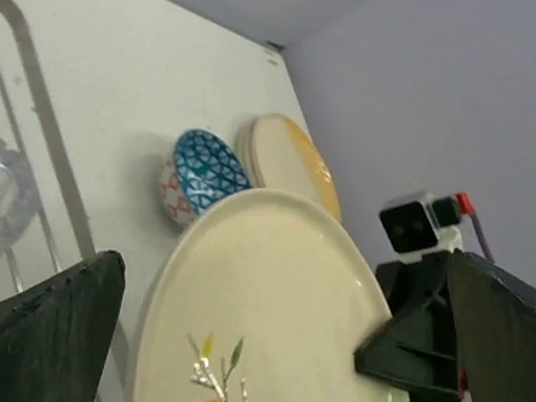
How far forward must the end effector still travel before its fingertips come level with the rack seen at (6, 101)?

About 0.284 m

How far left/right must the TCP travel to sit in line with the rack?

Left 0.241 m

